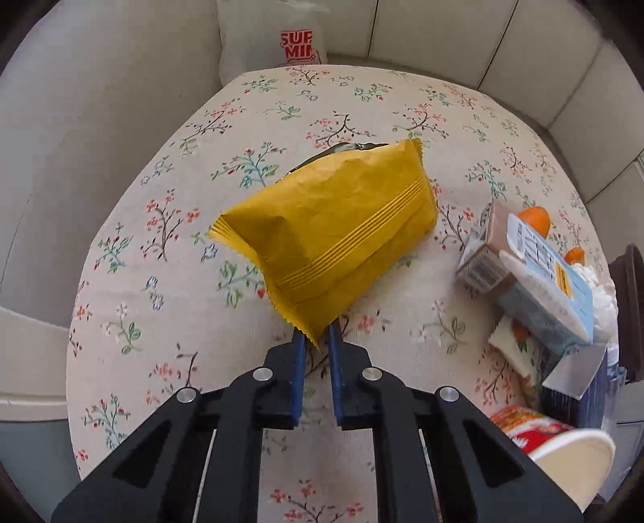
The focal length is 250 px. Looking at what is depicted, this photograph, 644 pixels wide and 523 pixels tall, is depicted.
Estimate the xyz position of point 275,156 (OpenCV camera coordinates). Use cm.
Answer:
(-3.2, -8.3, 17.3)

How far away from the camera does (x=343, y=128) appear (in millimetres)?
186

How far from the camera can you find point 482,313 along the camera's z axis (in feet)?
0.448

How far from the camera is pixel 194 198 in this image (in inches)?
6.27

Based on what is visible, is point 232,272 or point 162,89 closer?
point 232,272

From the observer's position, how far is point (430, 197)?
132 mm

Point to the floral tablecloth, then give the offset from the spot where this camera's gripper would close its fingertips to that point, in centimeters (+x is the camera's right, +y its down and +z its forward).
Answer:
(169,225), offset (-10.4, -6.3, 2.1)

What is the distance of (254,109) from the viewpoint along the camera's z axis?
0.196 meters

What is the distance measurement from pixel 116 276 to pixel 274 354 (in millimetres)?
138

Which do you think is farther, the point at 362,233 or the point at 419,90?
the point at 419,90

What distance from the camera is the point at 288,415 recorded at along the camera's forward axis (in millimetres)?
64

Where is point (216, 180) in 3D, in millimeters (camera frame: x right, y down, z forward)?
(-74, -63, 165)

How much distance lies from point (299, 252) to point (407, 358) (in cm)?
8.6

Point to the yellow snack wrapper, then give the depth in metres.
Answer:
[334,237], 0.103 metres

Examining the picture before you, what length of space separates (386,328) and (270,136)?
0.167 meters

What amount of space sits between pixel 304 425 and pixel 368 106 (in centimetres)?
26.0

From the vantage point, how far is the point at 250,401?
0.064 meters

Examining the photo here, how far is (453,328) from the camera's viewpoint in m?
0.133

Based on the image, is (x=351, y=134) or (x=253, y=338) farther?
(x=351, y=134)
